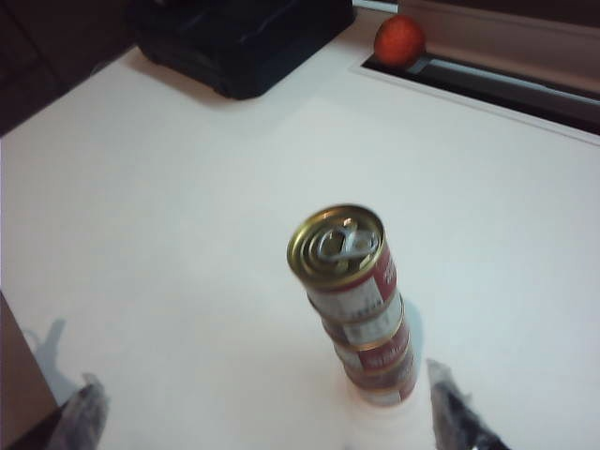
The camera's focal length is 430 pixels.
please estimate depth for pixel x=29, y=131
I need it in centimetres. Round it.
Around 81 centimeters
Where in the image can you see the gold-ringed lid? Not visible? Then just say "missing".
x=337, y=246
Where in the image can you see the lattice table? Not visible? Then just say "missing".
missing
